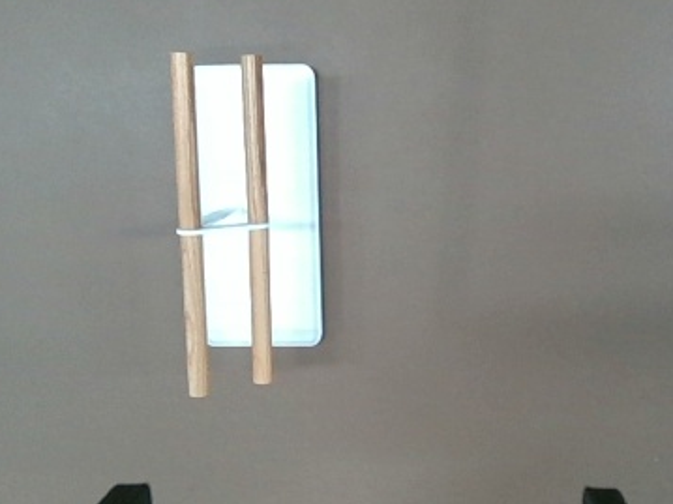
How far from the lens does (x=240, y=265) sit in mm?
632

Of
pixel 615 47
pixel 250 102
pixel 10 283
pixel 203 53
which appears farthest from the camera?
pixel 10 283

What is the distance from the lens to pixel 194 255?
540mm

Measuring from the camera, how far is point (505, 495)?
660 mm

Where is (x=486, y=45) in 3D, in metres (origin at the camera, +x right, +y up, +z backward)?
(0.126, 0.173, -0.600)

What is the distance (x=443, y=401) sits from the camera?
0.653 m

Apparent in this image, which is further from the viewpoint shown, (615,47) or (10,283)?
(10,283)

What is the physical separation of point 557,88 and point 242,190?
11.04 inches

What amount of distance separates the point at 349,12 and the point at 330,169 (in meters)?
0.132

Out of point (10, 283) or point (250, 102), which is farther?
point (10, 283)

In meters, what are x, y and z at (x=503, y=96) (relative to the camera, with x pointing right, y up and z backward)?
(0.141, 0.132, -0.604)

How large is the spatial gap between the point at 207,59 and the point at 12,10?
170 millimetres

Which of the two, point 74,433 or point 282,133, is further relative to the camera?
point 74,433

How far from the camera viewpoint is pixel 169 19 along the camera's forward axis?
0.629 metres

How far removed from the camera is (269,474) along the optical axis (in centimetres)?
68.5

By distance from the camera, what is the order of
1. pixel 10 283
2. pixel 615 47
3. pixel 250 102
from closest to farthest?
pixel 250 102, pixel 615 47, pixel 10 283

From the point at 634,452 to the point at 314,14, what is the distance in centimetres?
48.2

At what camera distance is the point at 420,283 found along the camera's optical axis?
0.638 m

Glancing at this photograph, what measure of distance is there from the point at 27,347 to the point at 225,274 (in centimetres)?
20.7

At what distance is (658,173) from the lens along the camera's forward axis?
23.54 inches

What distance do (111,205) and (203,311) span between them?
17.2cm

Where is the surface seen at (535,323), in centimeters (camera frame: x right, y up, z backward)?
(17.7, -6.3, -63.1)

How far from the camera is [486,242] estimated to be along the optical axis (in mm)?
625
